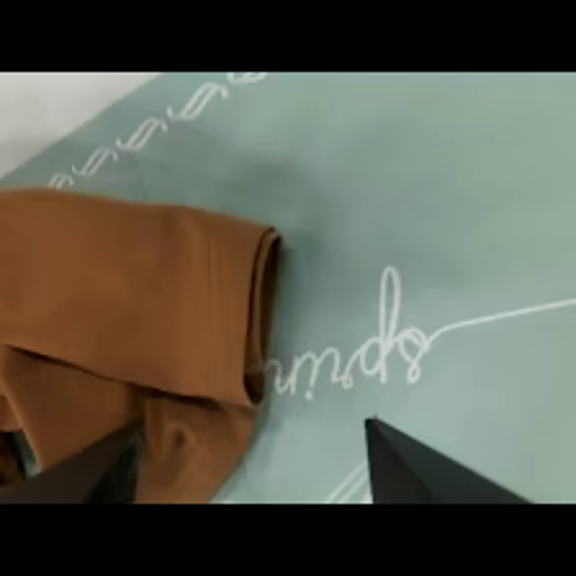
The surface at <510, 304> and the surface at <402, 132> are 3 inches apart.
From the lens, the surface at <196, 474> is about 11 inches away.
When the surface at <510, 304> and the surface at <99, 474> are compared by camera distance, the farther is the surface at <510, 304>.
Between the surface at <412, 186> and the surface at <124, 142>, the distance is 6 inches.
